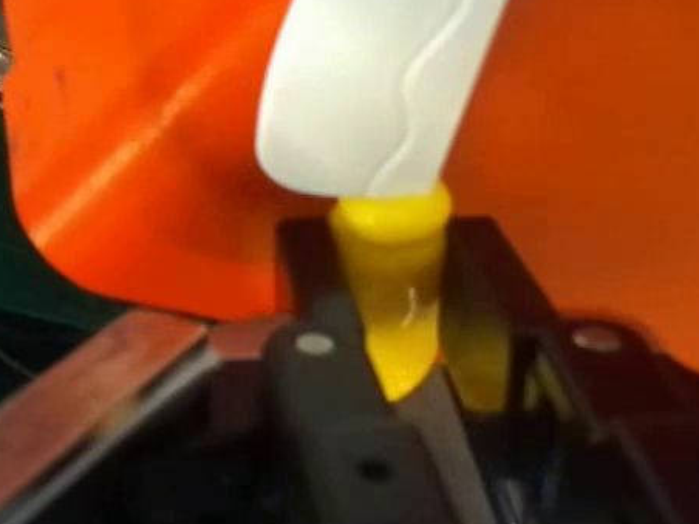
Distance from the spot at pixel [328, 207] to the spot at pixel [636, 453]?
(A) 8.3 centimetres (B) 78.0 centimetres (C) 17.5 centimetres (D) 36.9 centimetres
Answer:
A
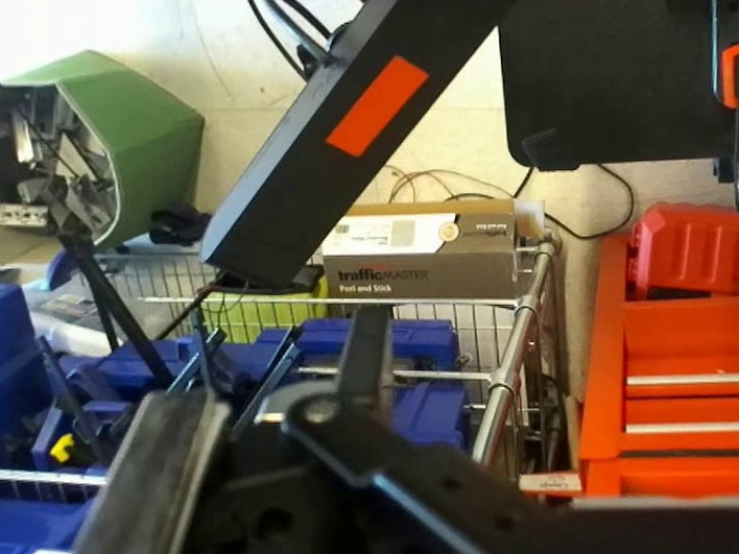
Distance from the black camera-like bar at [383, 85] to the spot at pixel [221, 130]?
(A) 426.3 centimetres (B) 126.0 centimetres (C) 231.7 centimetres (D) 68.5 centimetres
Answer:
B
